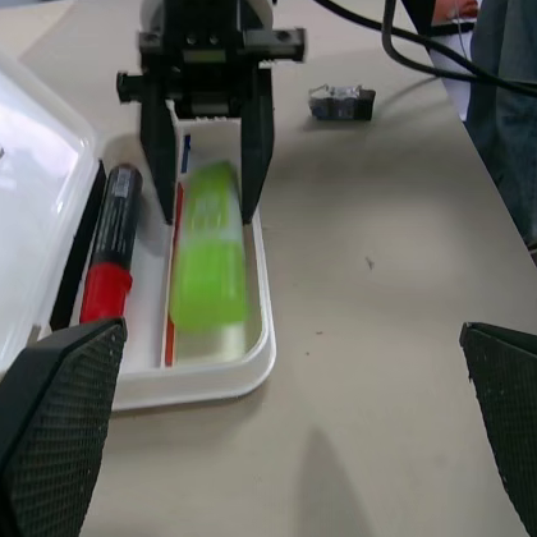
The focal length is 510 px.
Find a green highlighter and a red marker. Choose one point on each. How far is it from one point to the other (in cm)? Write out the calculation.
Green highlighter: at (207, 247), depth ≈ 21.5 cm
Red marker: at (110, 244), depth ≈ 23.2 cm
Gap in the image plane ≈ 4.7 cm
Depth gap = 23.2 - 21.5 = 1.7 cm
Total distance = sqrt(gap in the image plane^2 + depth gap^2) = sqrt(4.7^2 + 1.7^2) = 5.0 cm
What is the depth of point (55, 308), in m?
0.22
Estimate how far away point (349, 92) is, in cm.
34.3
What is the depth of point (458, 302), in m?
0.22
